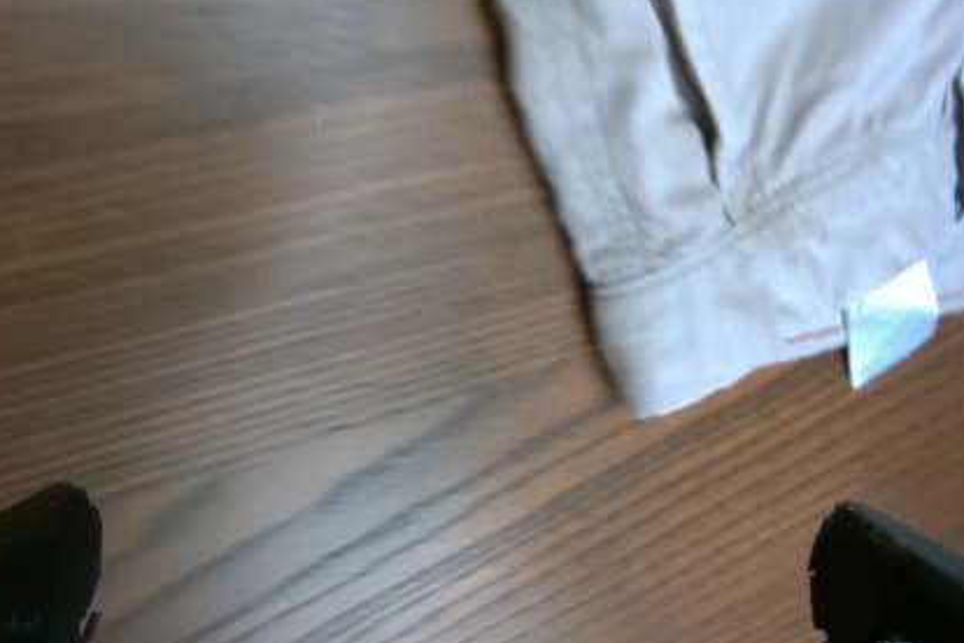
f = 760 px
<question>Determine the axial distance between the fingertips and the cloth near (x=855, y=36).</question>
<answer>Close to 16.1cm.</answer>
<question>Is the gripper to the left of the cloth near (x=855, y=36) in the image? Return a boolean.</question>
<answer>True</answer>
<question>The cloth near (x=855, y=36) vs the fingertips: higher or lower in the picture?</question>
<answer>In the picture, the cloth near (x=855, y=36) appears higher than the fingertips.</answer>
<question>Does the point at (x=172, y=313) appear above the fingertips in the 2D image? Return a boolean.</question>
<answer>True.</answer>
